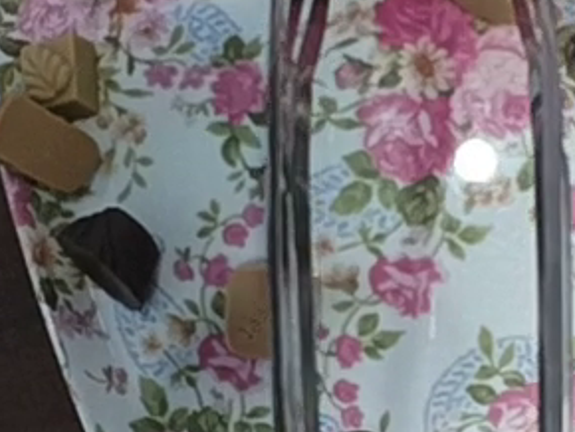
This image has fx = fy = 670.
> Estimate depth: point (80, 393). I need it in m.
About 0.180 meters.
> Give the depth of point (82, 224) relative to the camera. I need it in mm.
About 177 millimeters.
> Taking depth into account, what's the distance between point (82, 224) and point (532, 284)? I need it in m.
About 0.126 meters.
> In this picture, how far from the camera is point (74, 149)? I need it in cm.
About 18.5 centimeters.
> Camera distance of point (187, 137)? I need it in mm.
About 194 millimeters.
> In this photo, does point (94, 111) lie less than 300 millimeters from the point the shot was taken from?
Yes.
